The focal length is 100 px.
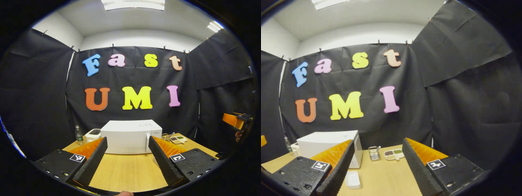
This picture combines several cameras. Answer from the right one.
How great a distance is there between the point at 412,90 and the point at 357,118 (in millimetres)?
699

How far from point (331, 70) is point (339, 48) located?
387mm

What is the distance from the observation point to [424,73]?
1.097 meters

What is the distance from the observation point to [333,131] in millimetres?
866

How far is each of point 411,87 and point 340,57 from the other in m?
0.971

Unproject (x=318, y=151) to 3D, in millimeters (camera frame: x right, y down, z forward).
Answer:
(-429, 379, 402)

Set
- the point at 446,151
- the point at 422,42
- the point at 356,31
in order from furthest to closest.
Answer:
the point at 356,31
the point at 422,42
the point at 446,151

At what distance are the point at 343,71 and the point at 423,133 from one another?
1.238 metres

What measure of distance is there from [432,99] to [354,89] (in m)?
0.865

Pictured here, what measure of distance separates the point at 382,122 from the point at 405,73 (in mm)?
680

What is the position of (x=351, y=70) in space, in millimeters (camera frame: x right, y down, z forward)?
(-450, -368, 1050)

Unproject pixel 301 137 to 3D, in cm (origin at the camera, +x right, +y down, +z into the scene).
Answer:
(-96.3, 49.4, 66.6)

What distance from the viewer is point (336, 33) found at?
1.132 m

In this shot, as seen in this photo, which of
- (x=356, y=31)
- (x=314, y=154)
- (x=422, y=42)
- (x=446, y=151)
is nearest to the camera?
(x=314, y=154)

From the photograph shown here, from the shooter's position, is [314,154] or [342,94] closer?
[314,154]

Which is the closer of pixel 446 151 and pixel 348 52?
pixel 446 151

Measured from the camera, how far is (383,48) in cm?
120.3

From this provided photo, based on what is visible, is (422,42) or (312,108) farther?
(422,42)

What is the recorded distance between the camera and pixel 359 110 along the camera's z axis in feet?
3.229

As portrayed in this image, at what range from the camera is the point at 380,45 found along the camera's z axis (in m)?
1.208

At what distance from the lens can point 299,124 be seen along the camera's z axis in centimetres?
69.5

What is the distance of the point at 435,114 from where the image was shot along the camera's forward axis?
0.979 metres

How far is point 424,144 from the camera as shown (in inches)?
40.33
